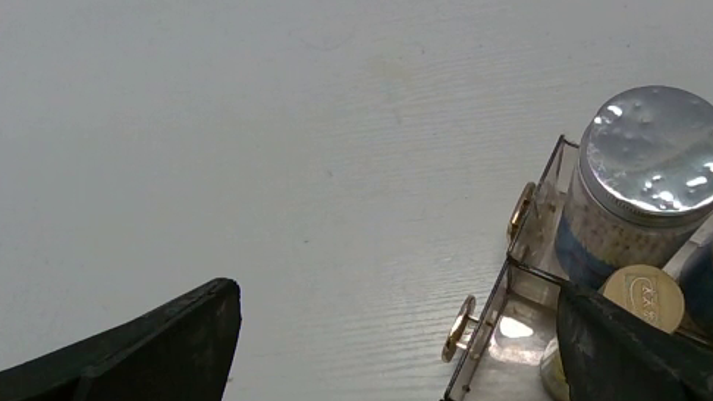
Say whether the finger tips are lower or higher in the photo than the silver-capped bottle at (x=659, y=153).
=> Lower.
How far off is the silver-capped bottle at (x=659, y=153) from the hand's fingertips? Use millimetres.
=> 126 millimeters.
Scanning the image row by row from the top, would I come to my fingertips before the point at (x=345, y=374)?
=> Yes.
